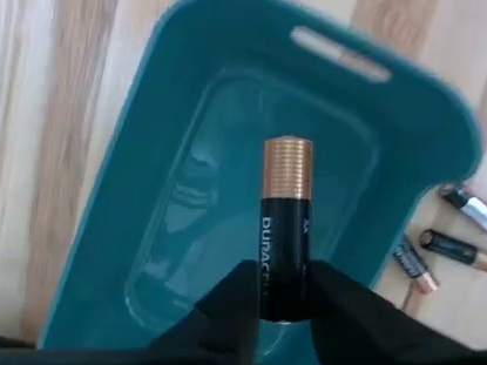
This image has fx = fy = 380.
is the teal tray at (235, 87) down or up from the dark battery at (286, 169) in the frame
up
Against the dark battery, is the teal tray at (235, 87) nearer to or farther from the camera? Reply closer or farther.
farther
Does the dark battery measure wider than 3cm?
nope
